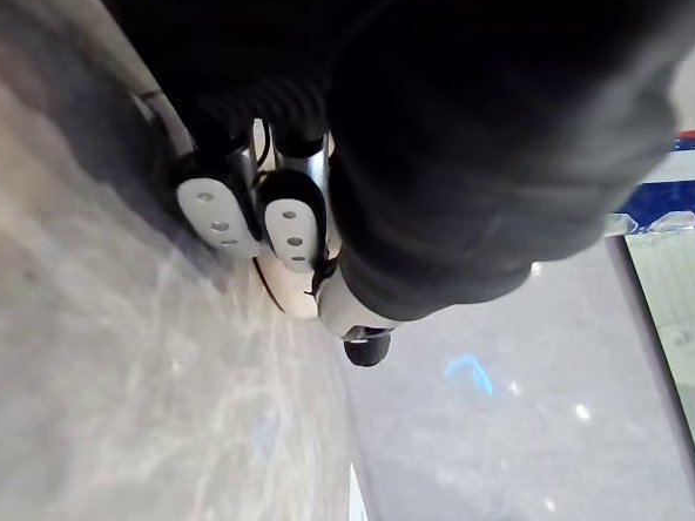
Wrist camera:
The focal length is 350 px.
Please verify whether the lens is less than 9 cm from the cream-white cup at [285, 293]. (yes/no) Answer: No.
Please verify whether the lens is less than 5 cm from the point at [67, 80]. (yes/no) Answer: No.
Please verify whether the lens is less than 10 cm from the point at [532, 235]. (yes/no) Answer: Yes.
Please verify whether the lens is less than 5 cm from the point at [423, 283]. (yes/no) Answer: No.
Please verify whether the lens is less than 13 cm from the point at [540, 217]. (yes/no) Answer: Yes.
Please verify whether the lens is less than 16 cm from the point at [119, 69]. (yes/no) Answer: Yes.
